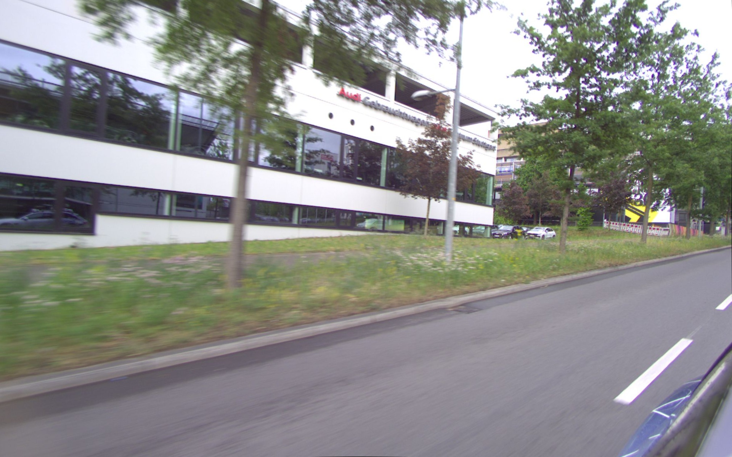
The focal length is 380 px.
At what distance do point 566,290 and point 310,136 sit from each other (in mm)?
6736

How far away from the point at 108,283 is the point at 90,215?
10391mm

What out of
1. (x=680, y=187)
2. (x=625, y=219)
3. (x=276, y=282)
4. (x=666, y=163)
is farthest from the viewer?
(x=625, y=219)

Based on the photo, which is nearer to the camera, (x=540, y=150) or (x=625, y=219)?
(x=540, y=150)

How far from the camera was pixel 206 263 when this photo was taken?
21.9 ft

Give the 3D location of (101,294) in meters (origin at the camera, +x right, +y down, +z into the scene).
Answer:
(-3.42, 0.89, 5.00)

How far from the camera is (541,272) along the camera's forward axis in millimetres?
10505

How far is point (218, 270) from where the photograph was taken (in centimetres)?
653

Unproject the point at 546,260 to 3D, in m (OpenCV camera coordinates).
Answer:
(5.88, 1.11, 12.02)

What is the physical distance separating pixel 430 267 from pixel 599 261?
28.1 ft

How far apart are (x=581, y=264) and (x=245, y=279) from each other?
35.3 ft

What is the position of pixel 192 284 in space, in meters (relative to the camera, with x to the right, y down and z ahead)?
(-2.47, 0.85, 5.55)

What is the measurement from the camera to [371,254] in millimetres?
9623

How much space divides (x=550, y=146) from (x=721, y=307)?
27.0 ft

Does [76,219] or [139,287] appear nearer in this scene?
[139,287]

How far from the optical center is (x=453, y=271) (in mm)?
8489

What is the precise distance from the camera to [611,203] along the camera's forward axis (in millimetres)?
42345

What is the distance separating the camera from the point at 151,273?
5573 millimetres

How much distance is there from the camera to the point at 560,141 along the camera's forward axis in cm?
1559

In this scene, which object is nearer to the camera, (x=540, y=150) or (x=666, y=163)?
(x=540, y=150)

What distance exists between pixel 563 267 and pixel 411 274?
6.20m

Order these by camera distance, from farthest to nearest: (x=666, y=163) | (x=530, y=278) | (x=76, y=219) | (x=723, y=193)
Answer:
(x=723, y=193) > (x=666, y=163) > (x=76, y=219) > (x=530, y=278)

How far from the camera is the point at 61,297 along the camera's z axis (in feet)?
15.5
